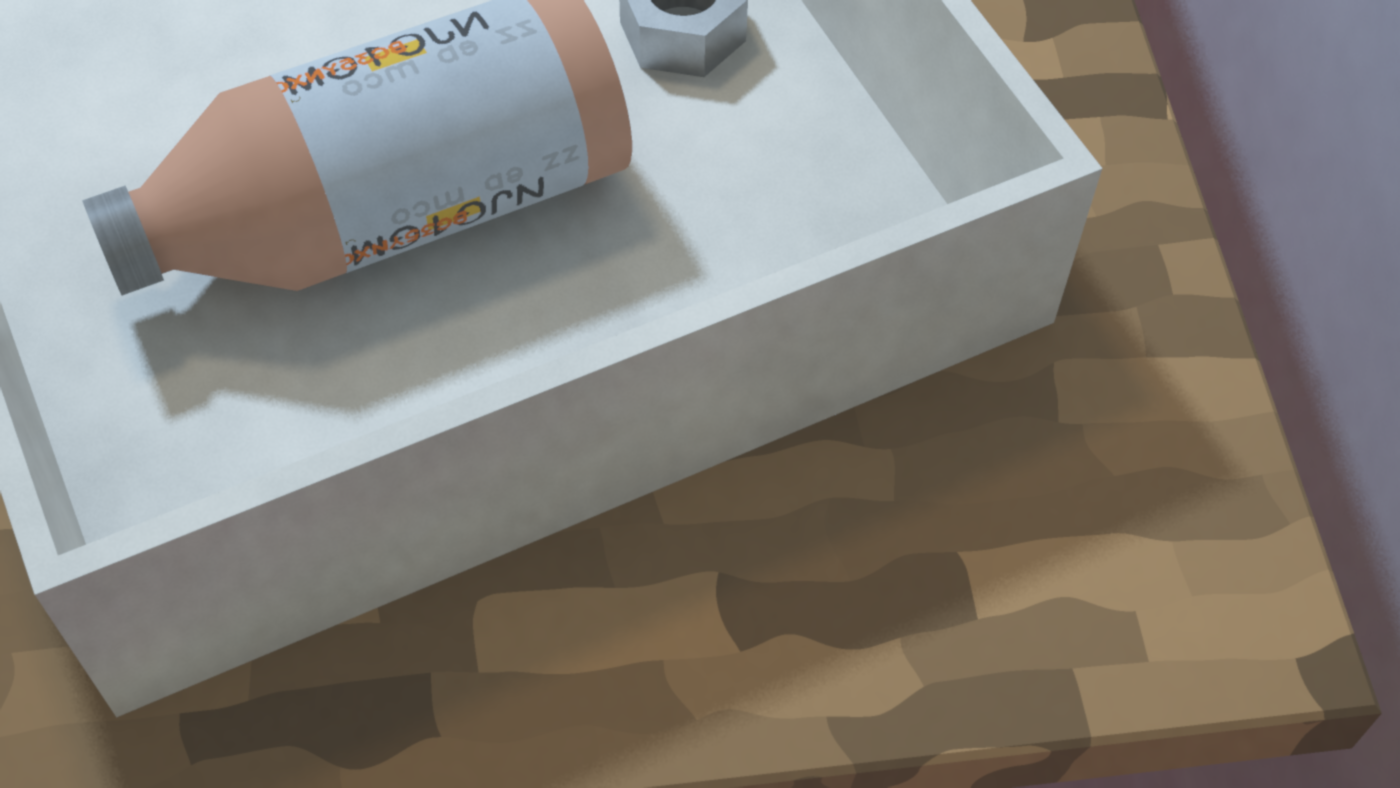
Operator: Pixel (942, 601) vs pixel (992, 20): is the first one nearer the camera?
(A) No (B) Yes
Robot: B
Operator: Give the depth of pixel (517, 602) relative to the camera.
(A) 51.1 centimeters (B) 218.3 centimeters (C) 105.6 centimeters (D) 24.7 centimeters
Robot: A
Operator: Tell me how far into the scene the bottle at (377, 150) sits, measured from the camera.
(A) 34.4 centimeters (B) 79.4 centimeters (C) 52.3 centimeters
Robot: C
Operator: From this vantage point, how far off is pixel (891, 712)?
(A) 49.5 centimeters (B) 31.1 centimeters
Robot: A
